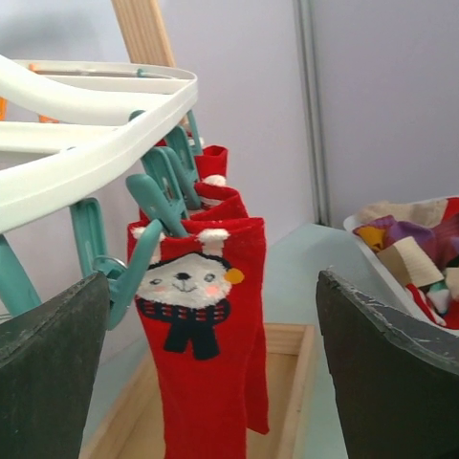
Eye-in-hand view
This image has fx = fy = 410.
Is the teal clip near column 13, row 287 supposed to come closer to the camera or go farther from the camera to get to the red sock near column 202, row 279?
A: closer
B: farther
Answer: B
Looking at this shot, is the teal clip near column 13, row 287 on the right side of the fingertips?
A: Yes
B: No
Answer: B
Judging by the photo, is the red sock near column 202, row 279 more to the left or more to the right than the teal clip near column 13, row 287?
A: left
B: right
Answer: B
